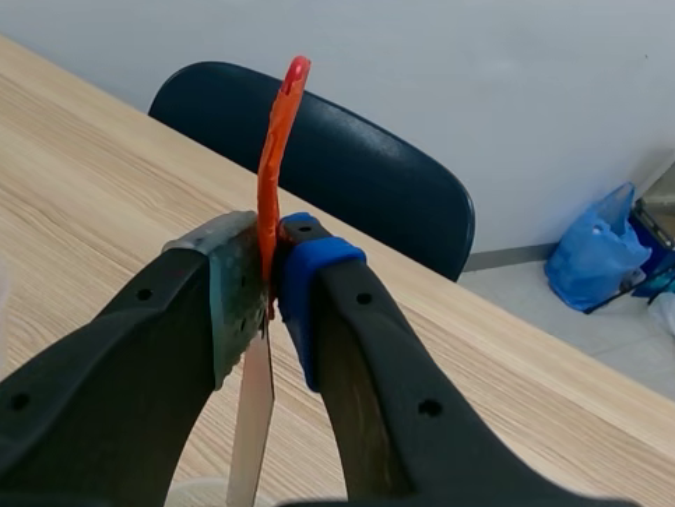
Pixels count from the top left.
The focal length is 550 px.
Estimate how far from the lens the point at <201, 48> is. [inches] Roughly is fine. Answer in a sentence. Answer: From where the picture was taken, the point at <201, 48> is about 37 in away.
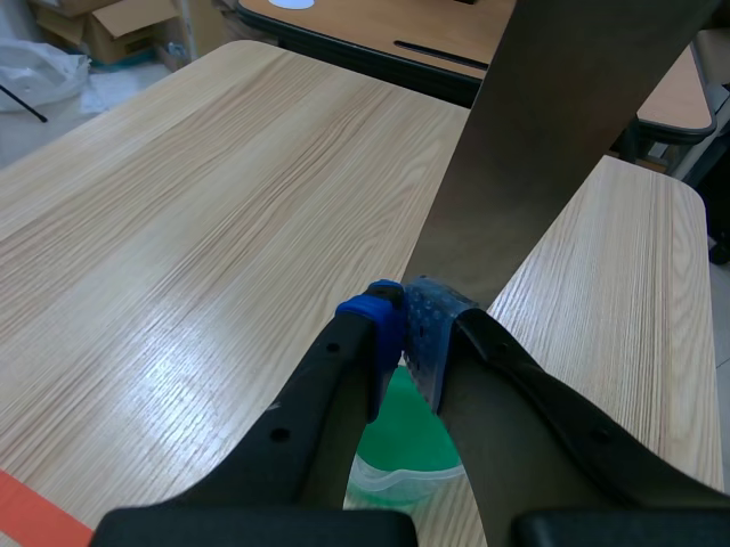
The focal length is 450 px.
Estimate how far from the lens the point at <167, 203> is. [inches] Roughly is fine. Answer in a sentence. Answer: From where the picture was taken, the point at <167, 203> is about 15 in away.
